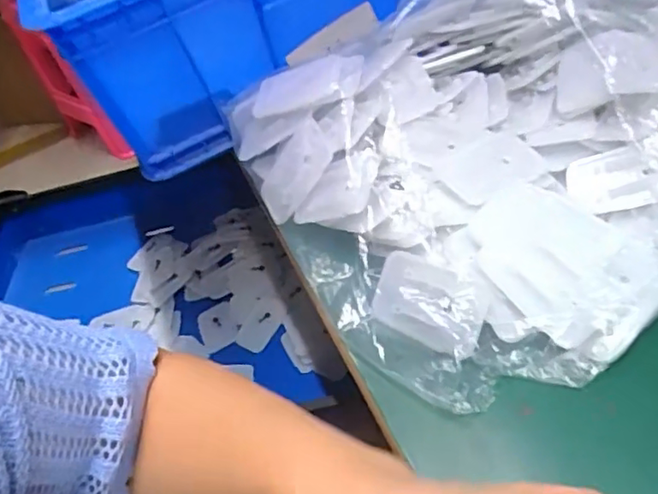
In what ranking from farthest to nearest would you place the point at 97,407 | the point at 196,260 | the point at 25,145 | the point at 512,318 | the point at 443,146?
the point at 25,145 → the point at 196,260 → the point at 443,146 → the point at 512,318 → the point at 97,407

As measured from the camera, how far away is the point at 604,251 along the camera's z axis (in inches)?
11.84

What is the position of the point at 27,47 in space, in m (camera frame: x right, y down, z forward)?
(-0.943, -0.630, 2.014)

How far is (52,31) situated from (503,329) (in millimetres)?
329

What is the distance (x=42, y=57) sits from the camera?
6.597 feet

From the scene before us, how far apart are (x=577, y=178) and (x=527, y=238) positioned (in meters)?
0.069

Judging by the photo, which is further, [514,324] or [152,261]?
[152,261]

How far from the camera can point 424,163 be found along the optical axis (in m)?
0.379

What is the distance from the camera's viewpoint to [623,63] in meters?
0.322

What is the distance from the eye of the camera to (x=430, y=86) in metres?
0.442

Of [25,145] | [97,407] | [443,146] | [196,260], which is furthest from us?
[25,145]

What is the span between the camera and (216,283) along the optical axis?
803mm

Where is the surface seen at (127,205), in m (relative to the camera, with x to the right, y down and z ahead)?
(-0.306, -0.062, 0.953)

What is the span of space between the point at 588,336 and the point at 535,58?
240 millimetres

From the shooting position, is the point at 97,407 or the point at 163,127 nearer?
the point at 97,407

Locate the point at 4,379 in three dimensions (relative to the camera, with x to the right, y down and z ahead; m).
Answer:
(-0.116, 0.048, 0.228)

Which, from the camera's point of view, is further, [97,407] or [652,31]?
[652,31]

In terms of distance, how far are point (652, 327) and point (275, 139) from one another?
0.280 m

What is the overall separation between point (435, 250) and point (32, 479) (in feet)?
0.692

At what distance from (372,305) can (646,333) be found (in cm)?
14.6

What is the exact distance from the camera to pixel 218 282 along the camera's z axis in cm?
80.5

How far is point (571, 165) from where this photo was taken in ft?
1.180

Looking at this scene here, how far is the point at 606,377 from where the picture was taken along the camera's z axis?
0.273 meters
